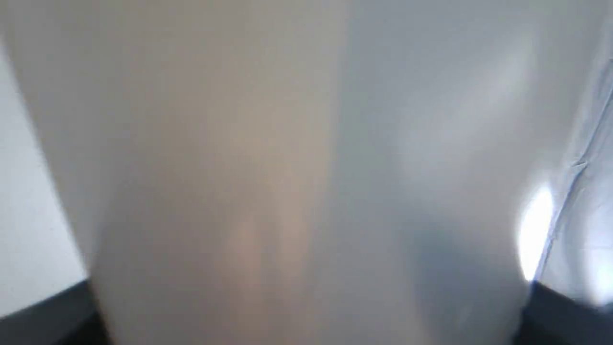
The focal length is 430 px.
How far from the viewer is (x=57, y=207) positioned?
260 millimetres

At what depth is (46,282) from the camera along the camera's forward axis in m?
0.271

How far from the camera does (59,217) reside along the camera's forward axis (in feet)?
0.864

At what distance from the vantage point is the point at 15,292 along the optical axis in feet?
0.828

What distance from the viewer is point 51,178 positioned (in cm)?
25.0

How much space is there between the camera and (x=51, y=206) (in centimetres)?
25.7

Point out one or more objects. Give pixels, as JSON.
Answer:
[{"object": "blurred translucent bottle", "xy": [288, 173]}]
